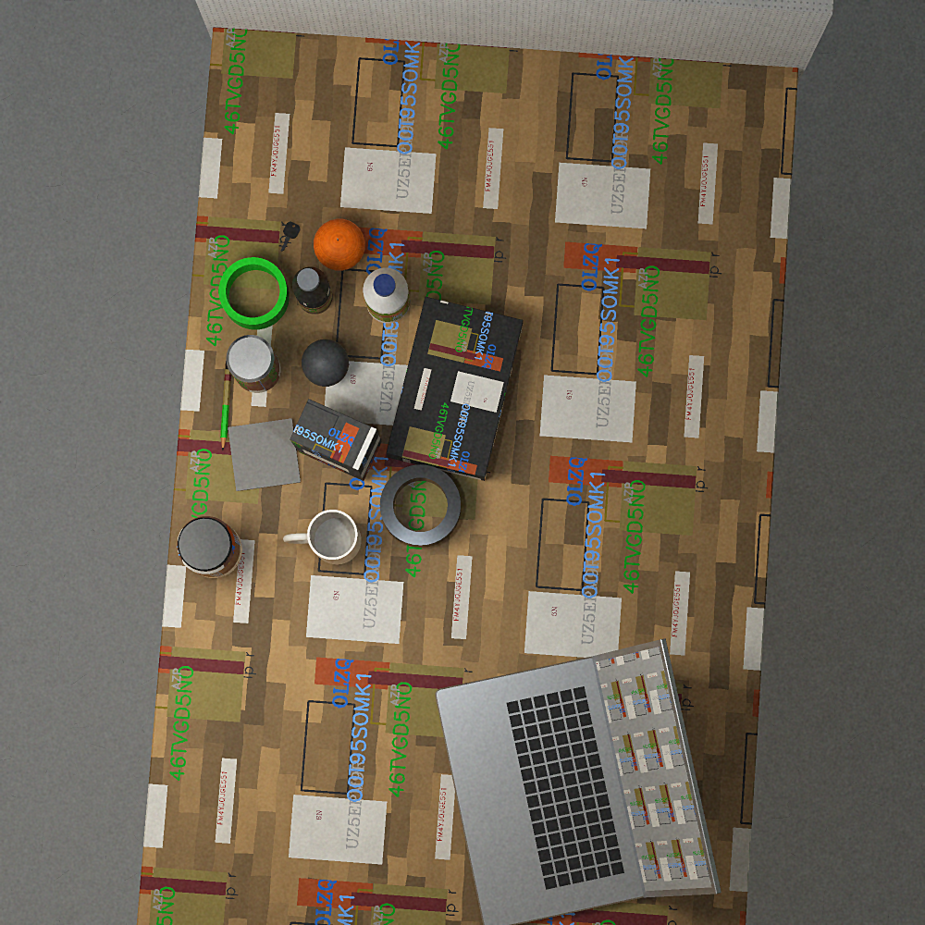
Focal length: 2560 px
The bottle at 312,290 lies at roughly 3.51 metres from the camera.
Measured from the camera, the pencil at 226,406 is 3.62 metres away.
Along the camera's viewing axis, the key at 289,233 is 3.65 metres out.
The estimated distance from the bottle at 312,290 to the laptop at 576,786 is 0.78 metres.
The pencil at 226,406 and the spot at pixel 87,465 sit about 0.95 metres from each other.
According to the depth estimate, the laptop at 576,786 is 3.56 metres from the camera.
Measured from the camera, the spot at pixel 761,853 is 4.44 metres away.
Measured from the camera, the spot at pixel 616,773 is 3.56 metres away.
